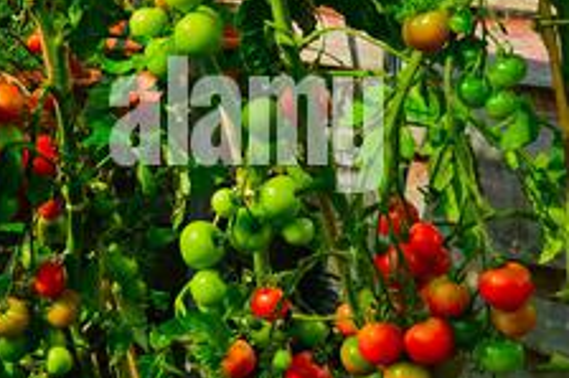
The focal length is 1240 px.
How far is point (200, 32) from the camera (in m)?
1.148
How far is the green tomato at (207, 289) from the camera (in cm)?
127.1
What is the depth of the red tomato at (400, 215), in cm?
117.8
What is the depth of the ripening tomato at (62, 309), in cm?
162.7
